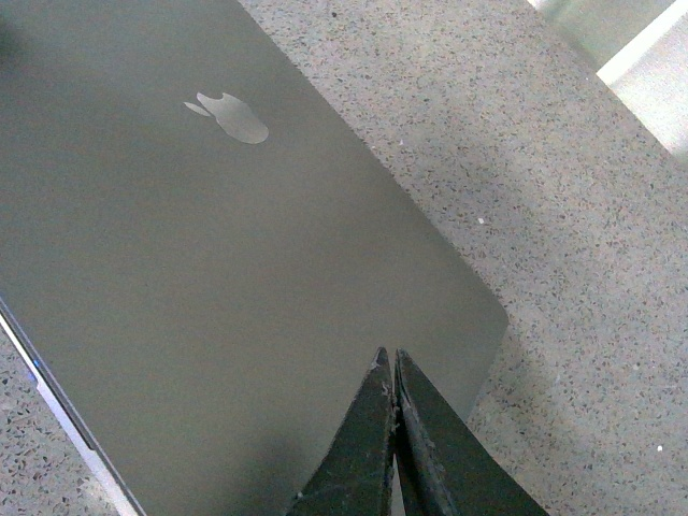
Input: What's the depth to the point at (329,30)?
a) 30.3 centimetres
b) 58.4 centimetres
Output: a
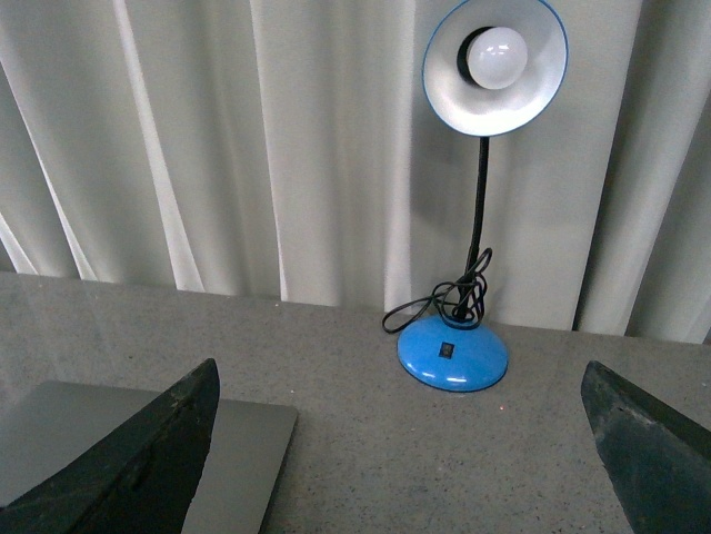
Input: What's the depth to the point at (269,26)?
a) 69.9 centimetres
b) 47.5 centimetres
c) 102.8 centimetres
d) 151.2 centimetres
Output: b
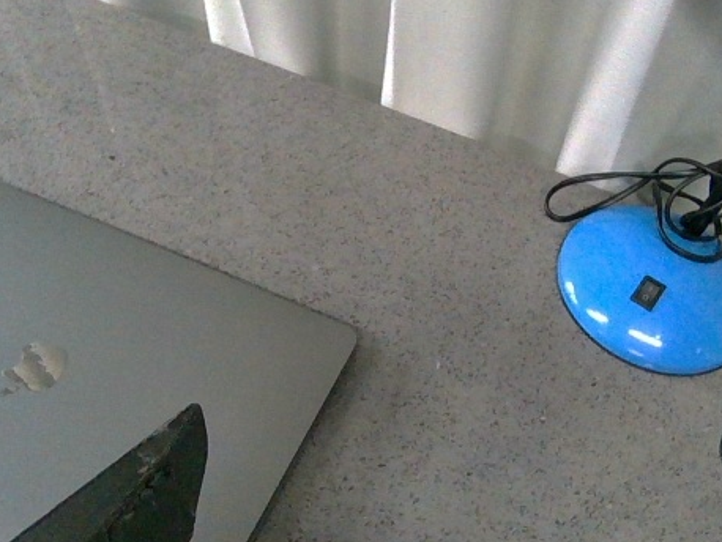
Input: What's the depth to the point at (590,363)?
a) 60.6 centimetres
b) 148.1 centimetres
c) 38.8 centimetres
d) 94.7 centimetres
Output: c
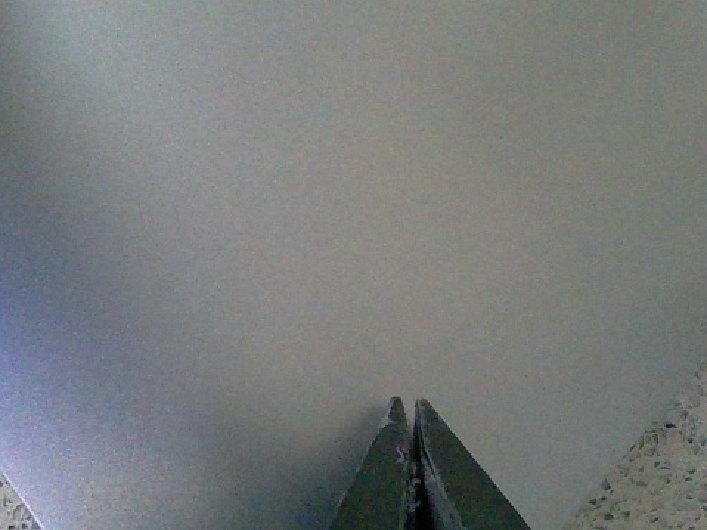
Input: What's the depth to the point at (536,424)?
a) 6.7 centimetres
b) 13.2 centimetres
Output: b
